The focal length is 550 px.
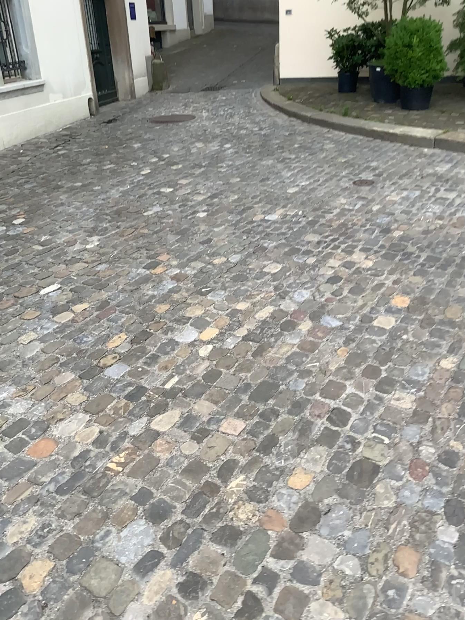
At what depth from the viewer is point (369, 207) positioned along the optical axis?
4.17 metres

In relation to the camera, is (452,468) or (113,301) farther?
(113,301)

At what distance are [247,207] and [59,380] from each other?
231 cm

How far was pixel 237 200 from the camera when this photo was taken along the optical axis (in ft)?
14.5

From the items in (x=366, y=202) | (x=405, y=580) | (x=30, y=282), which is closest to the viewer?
(x=405, y=580)

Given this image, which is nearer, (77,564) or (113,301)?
(77,564)

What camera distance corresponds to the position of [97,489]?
1915 mm

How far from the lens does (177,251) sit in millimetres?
3679

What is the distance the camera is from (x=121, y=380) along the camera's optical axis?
8.05 ft

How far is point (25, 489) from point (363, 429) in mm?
1253

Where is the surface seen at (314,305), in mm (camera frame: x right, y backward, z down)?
(445, -2974, -22)

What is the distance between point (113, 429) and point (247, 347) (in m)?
0.78

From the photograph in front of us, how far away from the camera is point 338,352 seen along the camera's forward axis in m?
2.58

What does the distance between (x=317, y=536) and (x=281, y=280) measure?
5.80 feet

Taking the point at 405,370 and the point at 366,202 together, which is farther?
the point at 366,202

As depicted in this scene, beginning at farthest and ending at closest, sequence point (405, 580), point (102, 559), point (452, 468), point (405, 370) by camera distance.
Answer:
point (405, 370)
point (452, 468)
point (102, 559)
point (405, 580)

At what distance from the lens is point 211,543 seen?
5.61ft

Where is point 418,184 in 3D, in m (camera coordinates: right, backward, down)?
(1.52, -4.48, -1.02)

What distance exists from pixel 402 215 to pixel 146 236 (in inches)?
74.2

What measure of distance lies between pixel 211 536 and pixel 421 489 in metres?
0.71

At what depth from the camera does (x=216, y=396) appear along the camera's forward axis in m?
2.34

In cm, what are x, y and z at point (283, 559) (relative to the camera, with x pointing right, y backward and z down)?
(15, -165, 74)

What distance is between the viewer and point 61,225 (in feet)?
14.0
